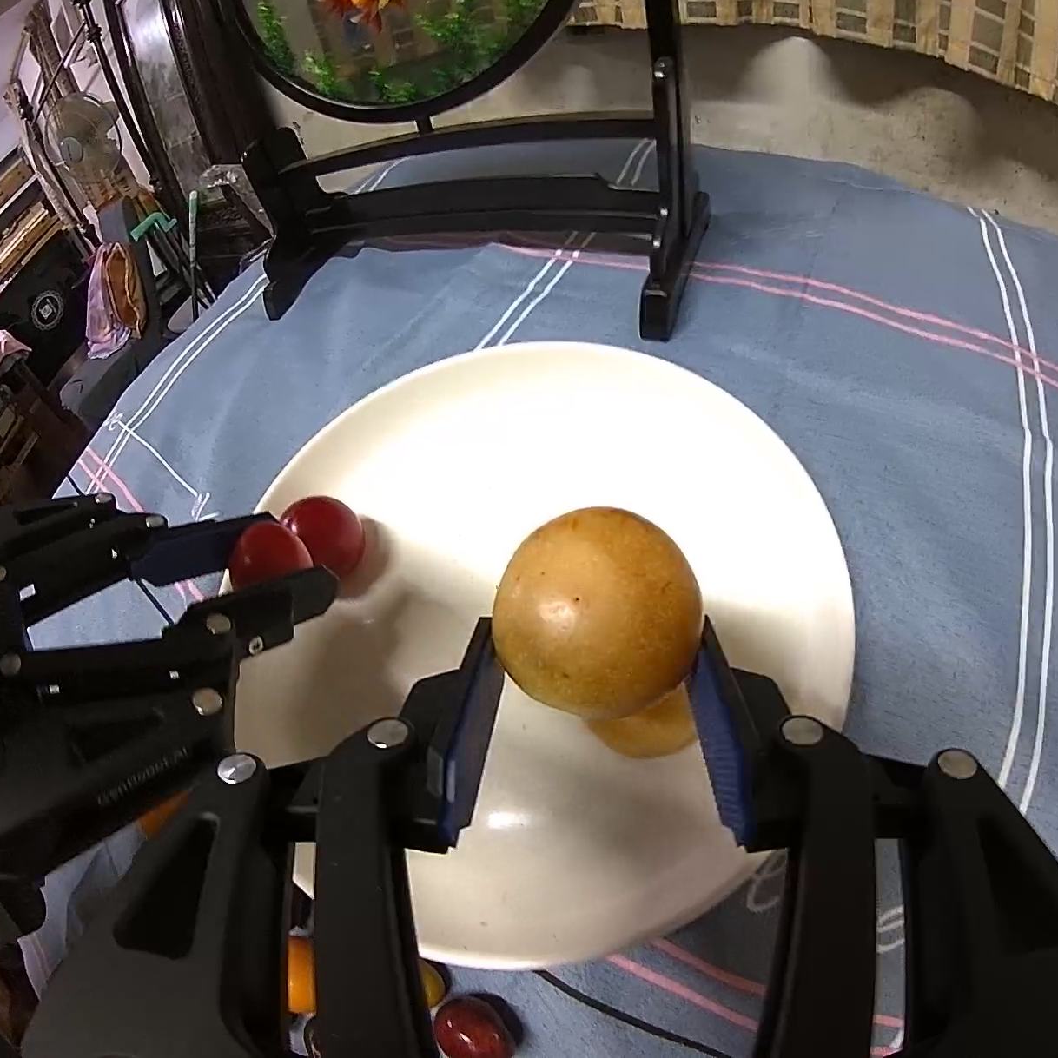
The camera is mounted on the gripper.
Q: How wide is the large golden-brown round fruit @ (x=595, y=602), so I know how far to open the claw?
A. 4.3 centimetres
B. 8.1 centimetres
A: A
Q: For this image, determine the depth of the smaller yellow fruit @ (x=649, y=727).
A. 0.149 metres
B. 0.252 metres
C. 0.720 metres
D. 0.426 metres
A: A
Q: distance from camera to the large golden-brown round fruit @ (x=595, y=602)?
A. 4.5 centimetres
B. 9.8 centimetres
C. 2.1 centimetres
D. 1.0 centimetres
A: B
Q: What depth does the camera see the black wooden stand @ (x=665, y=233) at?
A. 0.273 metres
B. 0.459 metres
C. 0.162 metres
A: A
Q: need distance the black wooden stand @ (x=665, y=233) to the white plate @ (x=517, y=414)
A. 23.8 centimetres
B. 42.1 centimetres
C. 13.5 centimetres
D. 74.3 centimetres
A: C
